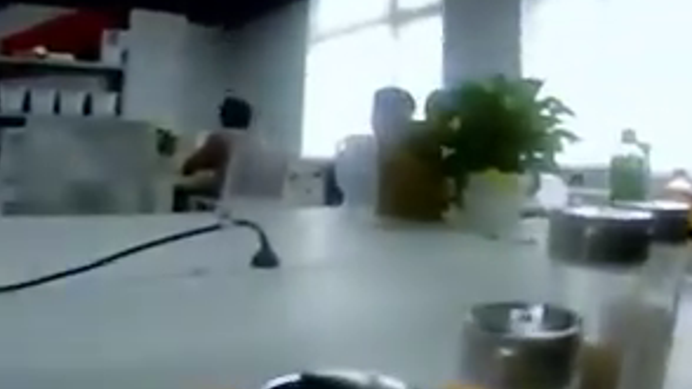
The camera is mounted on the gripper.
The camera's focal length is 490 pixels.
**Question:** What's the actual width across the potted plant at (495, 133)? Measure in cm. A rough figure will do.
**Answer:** 29

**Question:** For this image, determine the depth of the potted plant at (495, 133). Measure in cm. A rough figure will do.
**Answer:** 106

